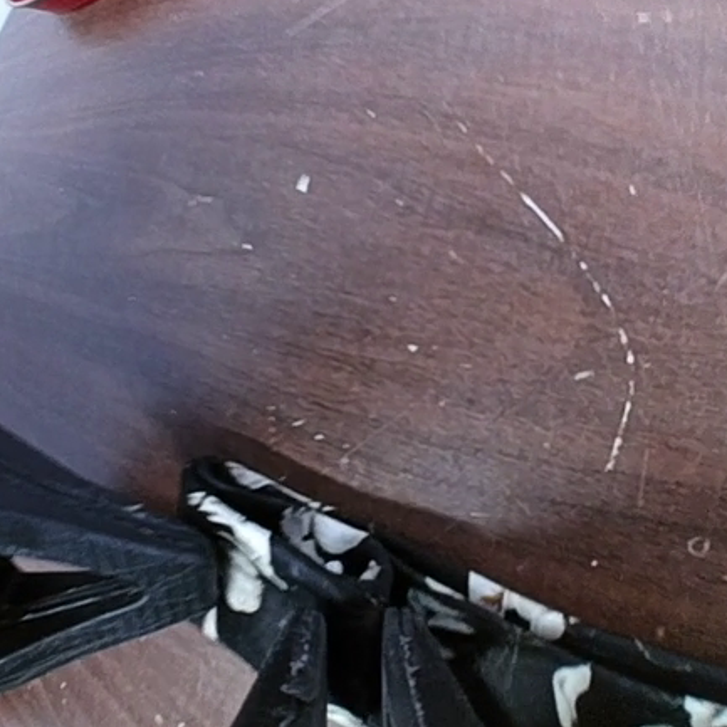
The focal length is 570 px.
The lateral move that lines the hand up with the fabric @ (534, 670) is 0.029m to the right.
